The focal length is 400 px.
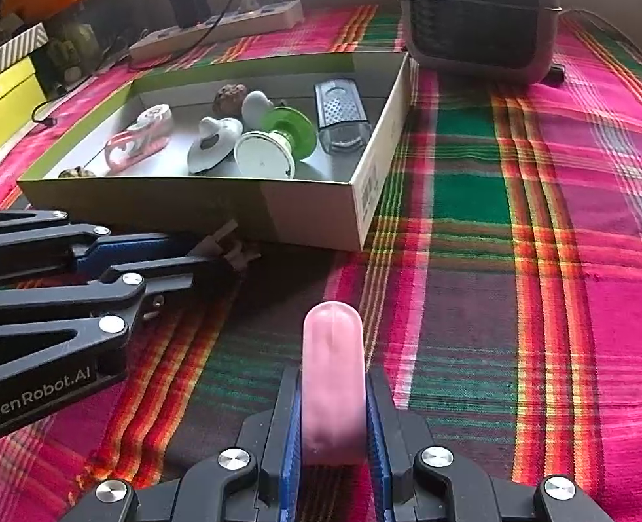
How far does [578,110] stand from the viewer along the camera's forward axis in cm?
22.8

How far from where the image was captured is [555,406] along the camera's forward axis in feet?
0.360

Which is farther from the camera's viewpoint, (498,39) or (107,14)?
(107,14)

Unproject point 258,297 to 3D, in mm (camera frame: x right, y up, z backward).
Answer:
(-26, -15, -163)

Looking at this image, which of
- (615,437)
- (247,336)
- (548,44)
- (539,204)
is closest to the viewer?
(615,437)

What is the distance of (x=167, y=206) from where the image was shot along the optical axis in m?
0.183

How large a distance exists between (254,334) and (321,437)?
2.36 inches

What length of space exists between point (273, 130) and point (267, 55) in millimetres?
226

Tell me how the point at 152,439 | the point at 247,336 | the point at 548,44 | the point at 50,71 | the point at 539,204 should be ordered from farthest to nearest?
1. the point at 50,71
2. the point at 548,44
3. the point at 539,204
4. the point at 247,336
5. the point at 152,439

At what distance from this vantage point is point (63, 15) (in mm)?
481

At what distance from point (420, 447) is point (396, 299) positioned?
2.94 inches

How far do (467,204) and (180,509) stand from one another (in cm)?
16.8

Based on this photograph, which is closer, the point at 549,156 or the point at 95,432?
the point at 95,432

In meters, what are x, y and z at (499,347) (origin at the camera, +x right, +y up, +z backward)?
(0.062, -0.030, -0.129)

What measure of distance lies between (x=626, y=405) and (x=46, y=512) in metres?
0.218

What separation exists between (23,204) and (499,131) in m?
0.368

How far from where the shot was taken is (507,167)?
0.194 meters

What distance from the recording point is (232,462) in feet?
0.250

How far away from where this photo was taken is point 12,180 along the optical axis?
0.320 m

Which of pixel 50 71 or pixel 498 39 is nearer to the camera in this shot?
pixel 498 39

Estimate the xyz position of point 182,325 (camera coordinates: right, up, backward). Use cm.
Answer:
(-5.8, -2.6, -16.0)

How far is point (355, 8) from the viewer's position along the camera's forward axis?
0.490 meters

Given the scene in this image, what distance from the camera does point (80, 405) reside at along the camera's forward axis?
139 millimetres
